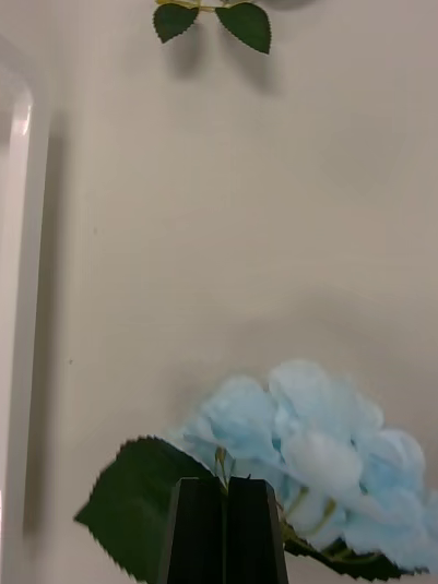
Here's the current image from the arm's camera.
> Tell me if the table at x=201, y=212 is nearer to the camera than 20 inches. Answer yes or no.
Yes
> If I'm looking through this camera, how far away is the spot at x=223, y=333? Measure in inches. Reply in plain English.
The range from the camera to the spot at x=223, y=333 is 12 inches.
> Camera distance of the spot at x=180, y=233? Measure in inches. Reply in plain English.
The depth of the spot at x=180, y=233 is 12 inches.
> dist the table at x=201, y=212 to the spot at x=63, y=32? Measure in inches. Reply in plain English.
The straight-line distance between the table at x=201, y=212 and the spot at x=63, y=32 is 6 inches.
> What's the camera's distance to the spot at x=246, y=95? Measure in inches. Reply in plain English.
The camera is separated from the spot at x=246, y=95 by 12 inches.
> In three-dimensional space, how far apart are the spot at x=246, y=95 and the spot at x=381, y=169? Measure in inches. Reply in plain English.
In the real scene, the spot at x=246, y=95 and the spot at x=381, y=169 are separated by 4 inches, point to point.
